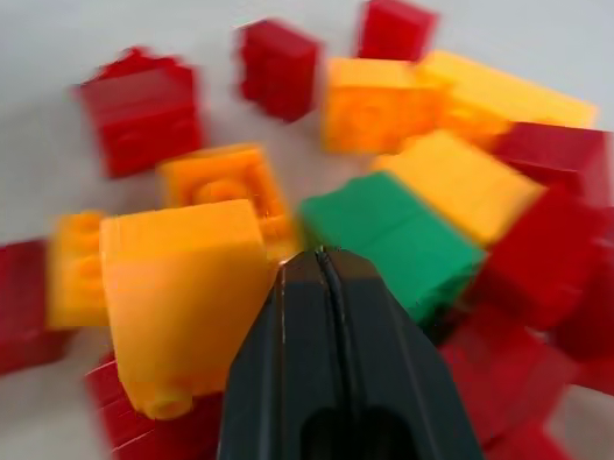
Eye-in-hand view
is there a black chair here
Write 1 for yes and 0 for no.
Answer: 0
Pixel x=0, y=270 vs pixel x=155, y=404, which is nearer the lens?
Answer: That would be pixel x=155, y=404.
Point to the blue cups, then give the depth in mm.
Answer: I don't see any blue cups in this image.
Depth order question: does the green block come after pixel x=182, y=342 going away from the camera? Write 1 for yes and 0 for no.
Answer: 1
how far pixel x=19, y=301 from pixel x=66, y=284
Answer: Looks like 12 mm.
